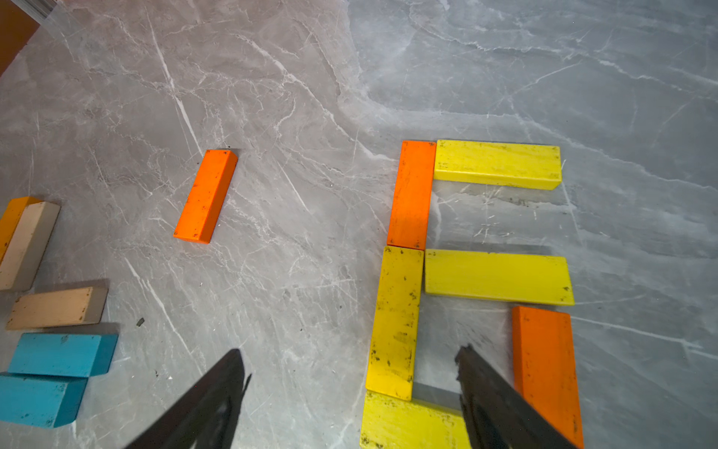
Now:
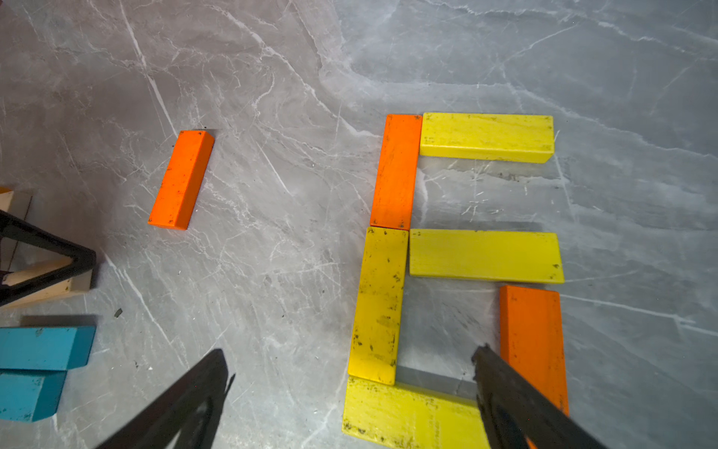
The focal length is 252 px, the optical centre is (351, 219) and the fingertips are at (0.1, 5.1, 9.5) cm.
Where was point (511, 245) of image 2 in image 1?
[523, 267]
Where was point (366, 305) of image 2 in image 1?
[383, 321]
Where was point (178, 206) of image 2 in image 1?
[203, 221]
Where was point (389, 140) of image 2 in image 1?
[404, 164]
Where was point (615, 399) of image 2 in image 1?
[627, 421]
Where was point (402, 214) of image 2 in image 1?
[417, 234]
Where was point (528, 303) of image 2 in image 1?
[540, 324]
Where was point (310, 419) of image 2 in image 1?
[327, 433]
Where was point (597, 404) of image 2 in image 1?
[609, 426]
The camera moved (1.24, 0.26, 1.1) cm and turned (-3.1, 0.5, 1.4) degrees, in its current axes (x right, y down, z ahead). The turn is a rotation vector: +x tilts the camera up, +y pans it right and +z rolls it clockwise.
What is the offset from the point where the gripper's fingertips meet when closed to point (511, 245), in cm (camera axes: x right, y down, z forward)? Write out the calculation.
In image 1: (523, 267)
Lens distortion: small
Corrected for the turn = (523, 267) rotated by (3.1, -0.5, -1.4) degrees = (519, 249)
Disparity in x = 519 - 511 = 8 px, too small to triangulate
Depth by eye: about 16.1 cm
Right of the camera = (x - centre x) * depth / focal length = (511 - 351) * 16.1 / 252 = 10.2 cm
Down from the camera = (y - centre y) * depth / focal length = (245 - 219) * 16.1 / 252 = 1.7 cm
Offset = (right, down, depth) - fingertips = (10.2, 1.7, 16.1) - (0.1, 5.1, 9.5) = (10.1, -3.4, 6.6) cm
Between the fingers? no
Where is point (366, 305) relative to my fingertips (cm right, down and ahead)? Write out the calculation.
In image 1: (383, 321)
Lens distortion: small
Corrected for the turn = (383, 321) rotated by (3.1, -0.5, -1.4) degrees = (382, 305)
Disparity in x = 382 - 366 = 16 px
Pixels from centre = 382 - 351 = 31 px
Depth = (focal length * move right - pixels from centre * move ahead) / disparity = (252 * 1.24 - 31 * 1.1) / 16 = (312.48 - 34.1) / 16 = 278.38 / 16 = 17.4 cm
Right of the camera: about 1.0 cm
Down from the camera: about 5.5 cm
Offset = (right, down, depth) - fingertips = (1.0, 5.5, 17.4) - (0.1, 5.1, 9.5) = (0.9, 0.4, 7.9) cm
Between the fingers? no
